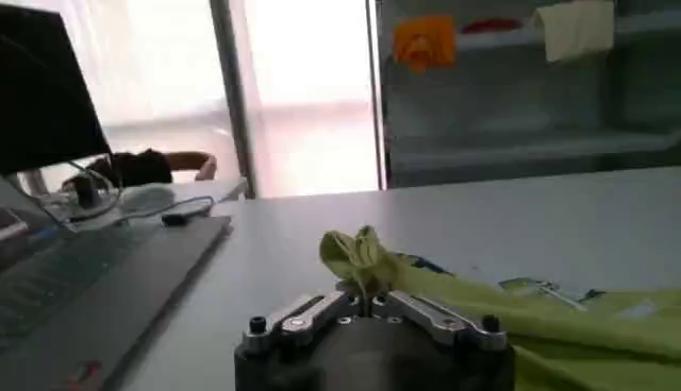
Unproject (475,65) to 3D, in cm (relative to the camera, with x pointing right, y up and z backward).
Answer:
(53.3, 53.8, -139.5)

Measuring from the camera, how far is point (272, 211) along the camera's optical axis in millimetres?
581

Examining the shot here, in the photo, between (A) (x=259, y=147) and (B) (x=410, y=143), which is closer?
(B) (x=410, y=143)

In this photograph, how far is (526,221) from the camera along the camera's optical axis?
0.44 metres

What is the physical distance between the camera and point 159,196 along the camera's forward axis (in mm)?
700

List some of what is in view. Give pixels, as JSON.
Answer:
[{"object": "cloth tuft", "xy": [360, 258]}]

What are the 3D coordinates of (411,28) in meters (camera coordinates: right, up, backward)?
(0.207, 0.513, -1.042)

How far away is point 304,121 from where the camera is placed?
173.1 centimetres

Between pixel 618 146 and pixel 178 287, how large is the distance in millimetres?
1314

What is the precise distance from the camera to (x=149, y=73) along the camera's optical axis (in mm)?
1747

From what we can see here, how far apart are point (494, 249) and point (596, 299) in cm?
11.5

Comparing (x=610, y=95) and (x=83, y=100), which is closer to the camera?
(x=83, y=100)

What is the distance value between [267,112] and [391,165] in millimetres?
846

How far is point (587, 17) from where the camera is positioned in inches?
40.01

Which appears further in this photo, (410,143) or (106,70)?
(106,70)

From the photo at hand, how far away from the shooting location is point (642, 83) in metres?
1.25

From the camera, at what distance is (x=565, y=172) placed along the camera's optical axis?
57.30 inches

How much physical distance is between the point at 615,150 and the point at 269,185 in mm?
1456
